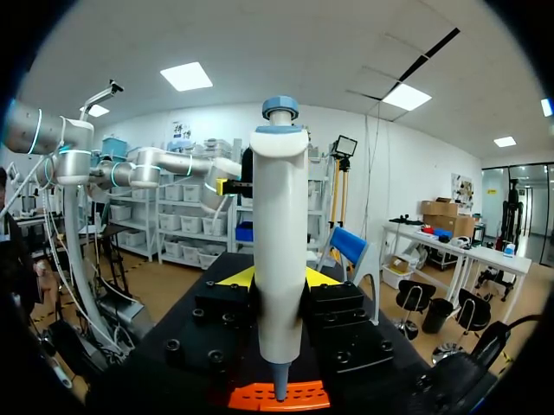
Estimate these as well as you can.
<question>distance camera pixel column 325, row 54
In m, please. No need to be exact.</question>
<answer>1.4 meters</answer>
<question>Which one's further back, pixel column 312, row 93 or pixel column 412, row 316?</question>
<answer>pixel column 312, row 93</answer>
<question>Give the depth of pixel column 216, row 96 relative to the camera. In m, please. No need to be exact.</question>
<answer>2.4 meters</answer>
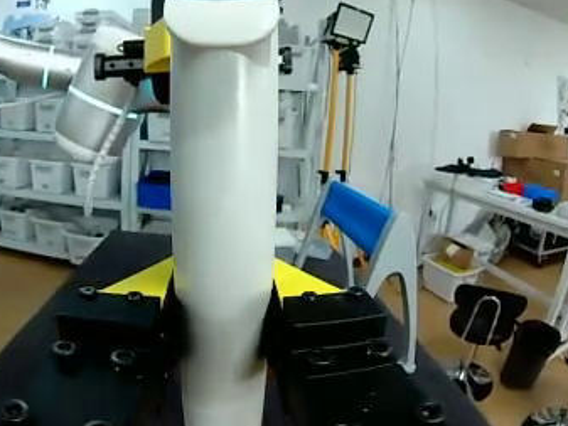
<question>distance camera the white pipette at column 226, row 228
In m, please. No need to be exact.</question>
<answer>0.1 meters</answer>
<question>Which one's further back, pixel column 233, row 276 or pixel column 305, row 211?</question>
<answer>pixel column 305, row 211</answer>
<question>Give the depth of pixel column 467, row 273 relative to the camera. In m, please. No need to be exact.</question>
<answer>2.2 meters</answer>
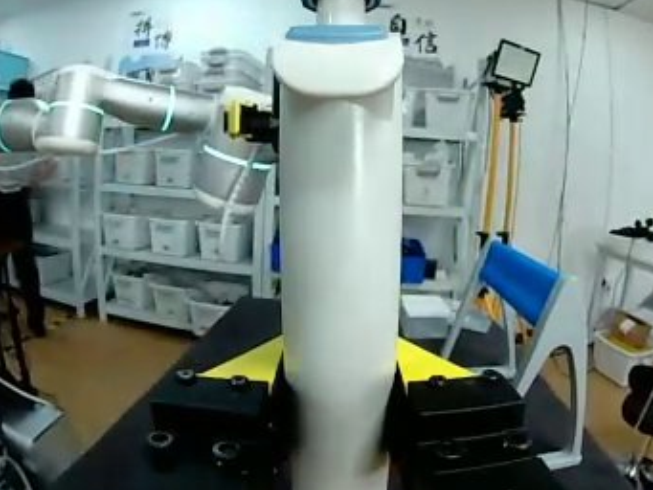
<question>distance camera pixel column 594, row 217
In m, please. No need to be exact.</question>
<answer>2.6 meters</answer>
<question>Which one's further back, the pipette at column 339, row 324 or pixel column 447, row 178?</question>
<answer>pixel column 447, row 178</answer>
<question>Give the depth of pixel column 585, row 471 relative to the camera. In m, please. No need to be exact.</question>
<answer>0.4 meters</answer>
